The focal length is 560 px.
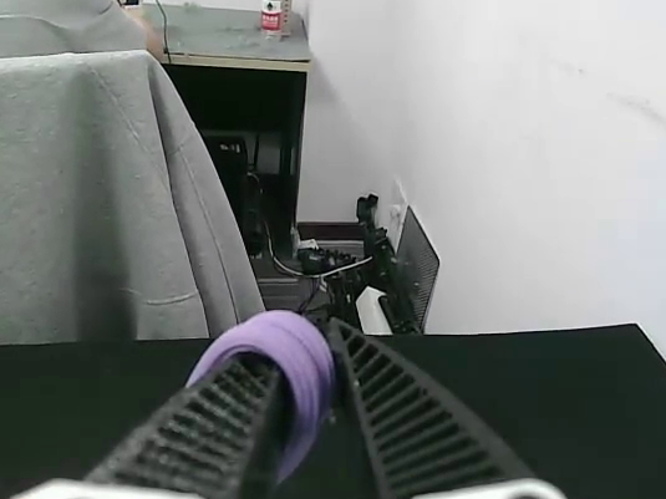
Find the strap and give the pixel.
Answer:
(286, 370)

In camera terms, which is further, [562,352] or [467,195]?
[467,195]

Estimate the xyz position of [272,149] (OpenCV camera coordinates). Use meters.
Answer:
(-0.219, -0.359, 2.014)

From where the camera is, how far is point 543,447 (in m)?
0.51

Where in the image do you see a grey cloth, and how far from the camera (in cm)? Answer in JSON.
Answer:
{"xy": [74, 189], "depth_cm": 70.2}

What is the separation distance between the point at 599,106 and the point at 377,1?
1.06m

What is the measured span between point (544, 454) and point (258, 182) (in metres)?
1.60

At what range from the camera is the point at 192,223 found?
77.8 centimetres

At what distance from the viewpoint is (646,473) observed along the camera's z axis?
0.49 m

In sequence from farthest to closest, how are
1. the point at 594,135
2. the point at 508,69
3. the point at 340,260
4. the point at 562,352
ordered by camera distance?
the point at 340,260, the point at 508,69, the point at 594,135, the point at 562,352

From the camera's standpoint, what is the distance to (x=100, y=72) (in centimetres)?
66.4

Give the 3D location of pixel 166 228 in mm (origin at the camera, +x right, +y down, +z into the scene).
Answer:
(-220, -28, 748)

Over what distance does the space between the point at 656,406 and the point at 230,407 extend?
1.920ft

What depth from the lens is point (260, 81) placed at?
1.86 metres

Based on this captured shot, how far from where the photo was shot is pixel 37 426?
19.81 inches

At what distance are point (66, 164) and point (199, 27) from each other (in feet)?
4.27

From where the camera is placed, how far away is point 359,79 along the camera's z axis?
1765 mm

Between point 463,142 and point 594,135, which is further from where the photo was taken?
point 463,142

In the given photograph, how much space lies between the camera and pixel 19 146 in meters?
0.64
